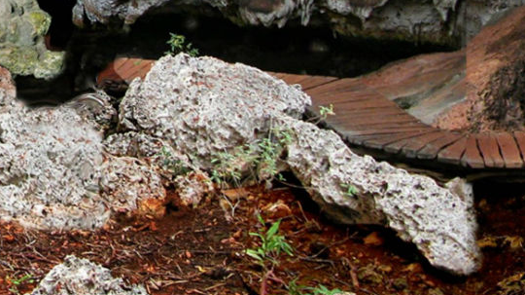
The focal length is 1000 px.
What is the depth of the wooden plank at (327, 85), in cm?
653.1
